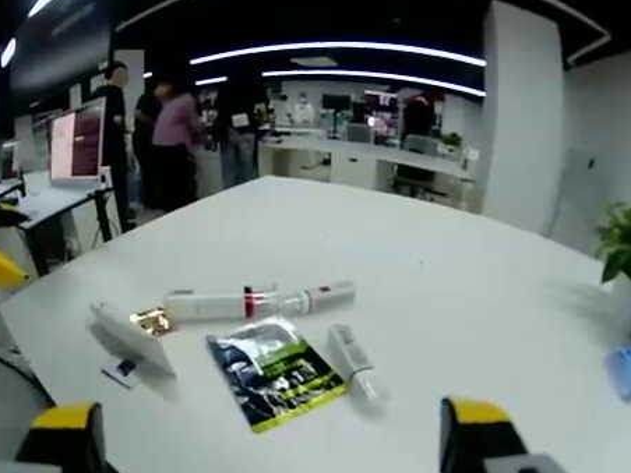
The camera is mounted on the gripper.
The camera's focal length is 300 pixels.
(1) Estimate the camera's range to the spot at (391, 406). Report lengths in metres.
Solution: 0.28m
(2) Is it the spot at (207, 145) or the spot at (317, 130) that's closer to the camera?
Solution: The spot at (207, 145)
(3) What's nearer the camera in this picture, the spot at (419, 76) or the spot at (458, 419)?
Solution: The spot at (458, 419)
